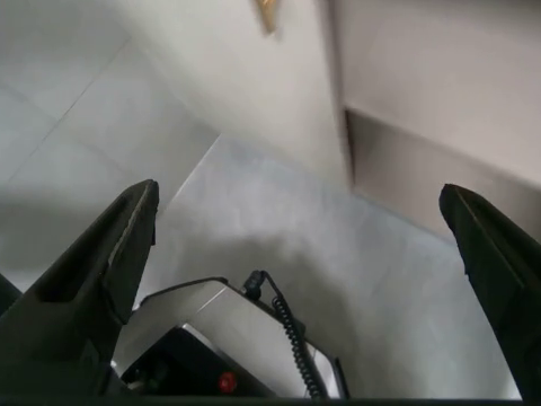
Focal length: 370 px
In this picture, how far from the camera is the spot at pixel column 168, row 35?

approx. 47.8 cm

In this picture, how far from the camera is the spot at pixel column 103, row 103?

approx. 61.2 cm

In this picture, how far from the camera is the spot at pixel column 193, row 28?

approx. 41.8 cm

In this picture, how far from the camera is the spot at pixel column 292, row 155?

approx. 60.3 cm

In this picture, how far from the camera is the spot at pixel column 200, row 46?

approx. 45.0 cm

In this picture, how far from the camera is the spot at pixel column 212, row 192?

approx. 94.0 cm

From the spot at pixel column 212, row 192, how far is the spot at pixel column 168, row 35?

approx. 50.0 cm

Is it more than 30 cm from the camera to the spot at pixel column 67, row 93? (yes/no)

yes

